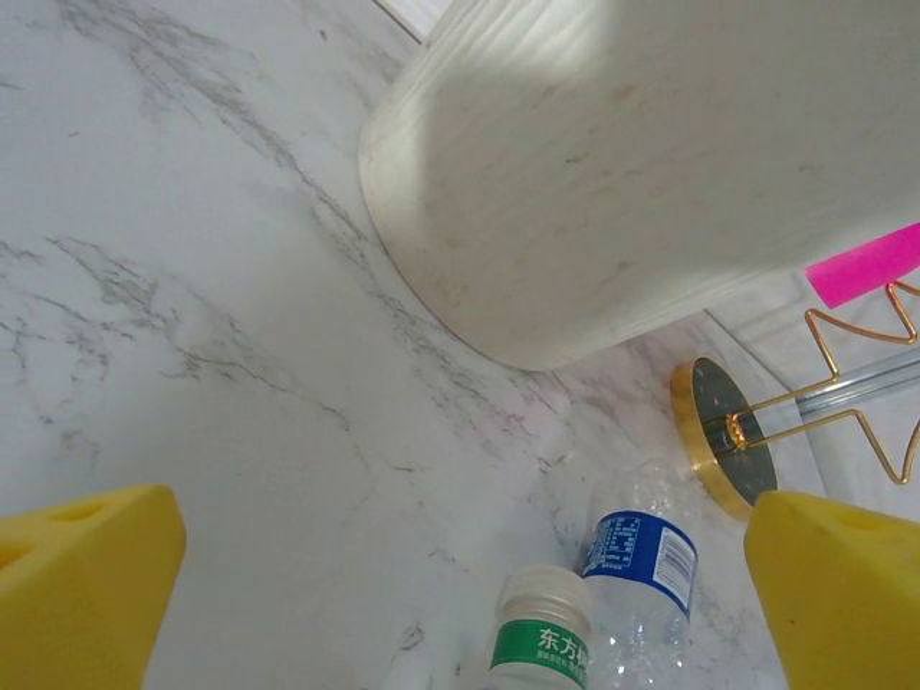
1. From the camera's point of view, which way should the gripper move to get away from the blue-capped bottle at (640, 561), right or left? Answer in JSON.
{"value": "left"}
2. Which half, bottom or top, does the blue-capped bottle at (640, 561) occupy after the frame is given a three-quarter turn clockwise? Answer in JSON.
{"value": "top"}
